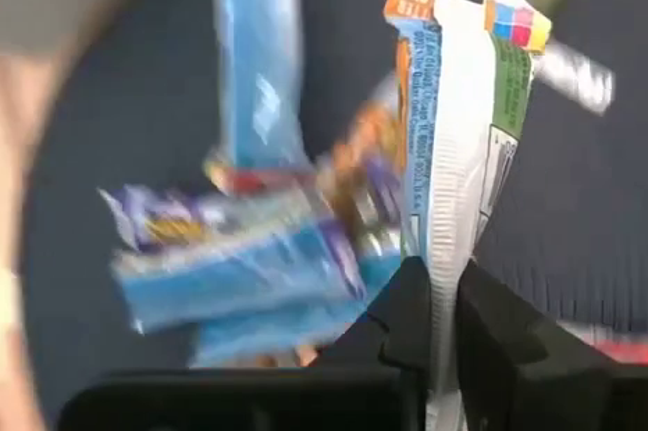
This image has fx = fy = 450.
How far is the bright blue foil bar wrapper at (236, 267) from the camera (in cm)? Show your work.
Actual span ≈ 3.0 cm
Edge pixels: (231, 236), (243, 312)
Apparent span = √((243 - 231)² + (312 - 236)²) = 77 px
Distance = focal length · actual span / apparent span = 450 · 3.0 / 77 = 17.5 cm
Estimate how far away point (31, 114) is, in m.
0.244
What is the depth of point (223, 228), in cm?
18.2
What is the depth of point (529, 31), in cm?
11.7
